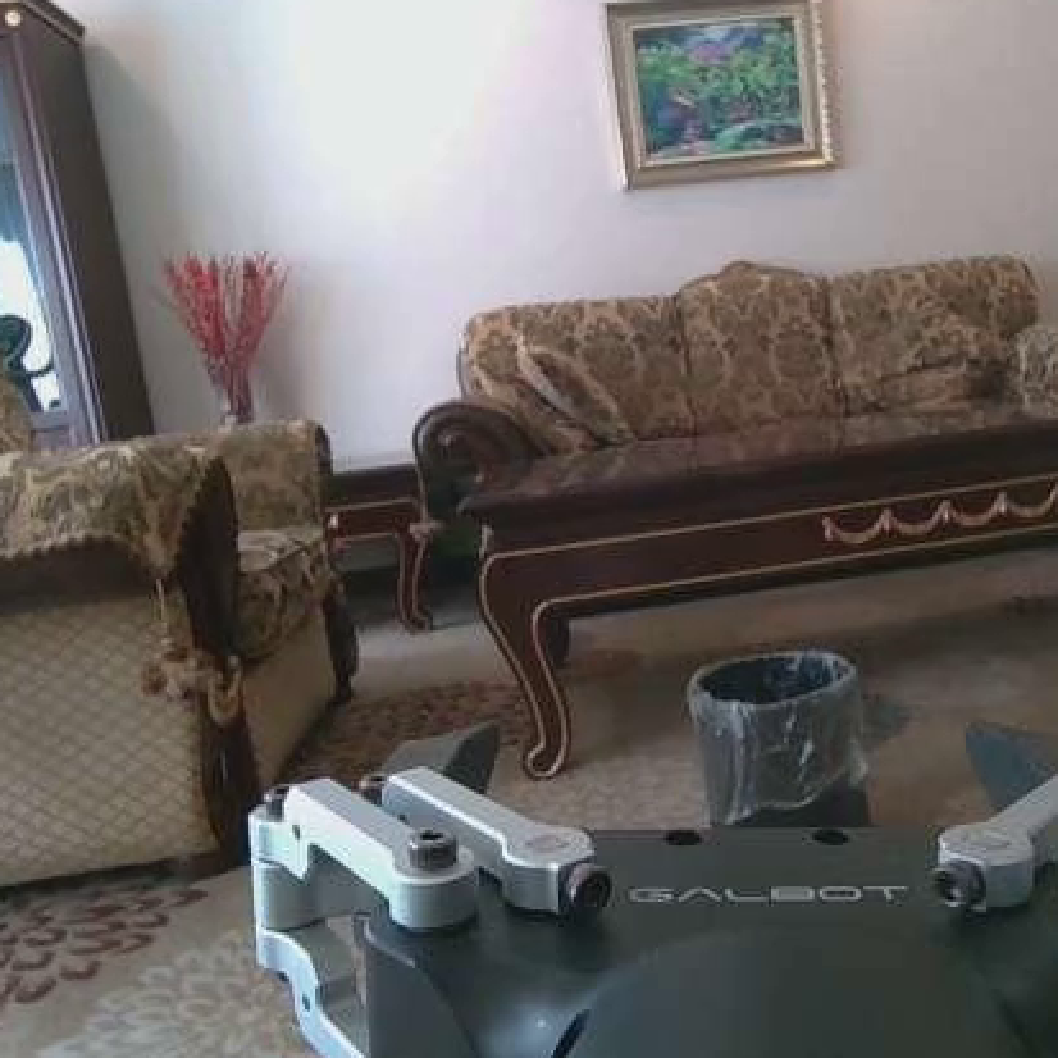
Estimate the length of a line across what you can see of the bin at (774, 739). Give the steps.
True span ~ 20.6 cm
Endpoints: (698, 745), (861, 734)
Span in pixels = sqrt((861 - 698)**2 + (745 - 734)**2) = 163 px
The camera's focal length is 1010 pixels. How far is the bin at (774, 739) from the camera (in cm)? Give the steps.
Depth = focal length * true span / span in pixels = 1010 * 20.6 / 163 = 127.6 cm
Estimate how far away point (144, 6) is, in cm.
338.1
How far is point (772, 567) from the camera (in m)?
1.763
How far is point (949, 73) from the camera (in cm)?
373.7
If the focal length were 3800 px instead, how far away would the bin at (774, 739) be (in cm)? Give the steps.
Depth = focal length * true span / span in pixels = 3800 * 20.6 / 163 = 480.2 cm
